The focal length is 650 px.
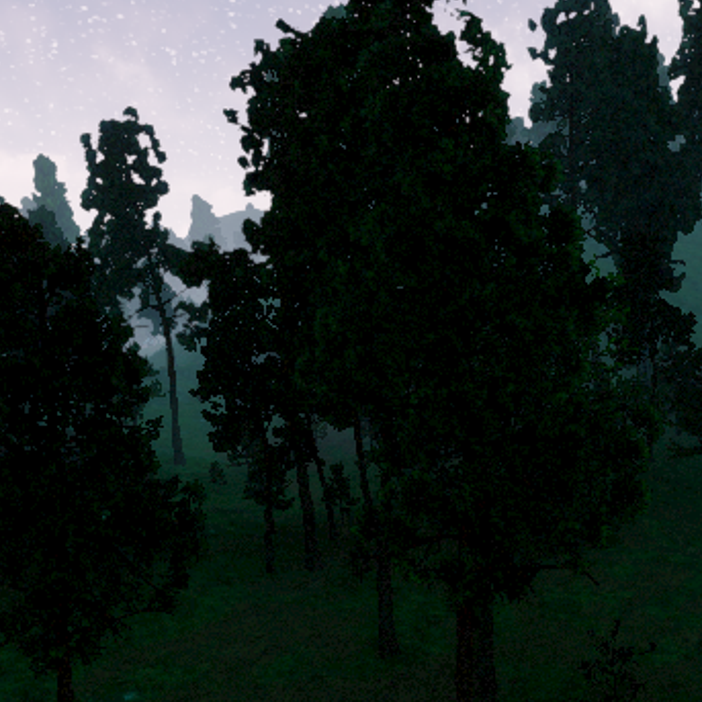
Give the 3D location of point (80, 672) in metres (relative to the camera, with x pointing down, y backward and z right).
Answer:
(18.86, -38.89, -15.55)

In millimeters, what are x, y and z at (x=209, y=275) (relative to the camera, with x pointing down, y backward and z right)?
(-5656, -51873, -10525)

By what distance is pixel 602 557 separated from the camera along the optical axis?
167ft

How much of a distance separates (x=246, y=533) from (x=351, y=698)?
92.6 ft

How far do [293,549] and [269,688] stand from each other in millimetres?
22362

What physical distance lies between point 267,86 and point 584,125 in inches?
1626

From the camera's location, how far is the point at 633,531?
55583 mm

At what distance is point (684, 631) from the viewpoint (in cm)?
3858

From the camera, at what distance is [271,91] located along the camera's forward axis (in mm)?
55045

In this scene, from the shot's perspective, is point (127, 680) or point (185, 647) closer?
point (127, 680)

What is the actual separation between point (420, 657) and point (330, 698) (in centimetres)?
657

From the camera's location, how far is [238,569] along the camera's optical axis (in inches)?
2120

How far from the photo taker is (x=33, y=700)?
118 feet

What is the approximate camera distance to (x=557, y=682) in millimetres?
35244

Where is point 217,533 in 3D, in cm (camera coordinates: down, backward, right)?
(1714, -6163, -1208)

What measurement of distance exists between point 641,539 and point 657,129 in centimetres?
4776

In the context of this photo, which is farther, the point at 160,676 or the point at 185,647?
the point at 185,647

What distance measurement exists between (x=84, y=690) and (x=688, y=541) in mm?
46413

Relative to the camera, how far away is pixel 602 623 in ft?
134

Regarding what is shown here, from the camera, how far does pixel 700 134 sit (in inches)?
3034
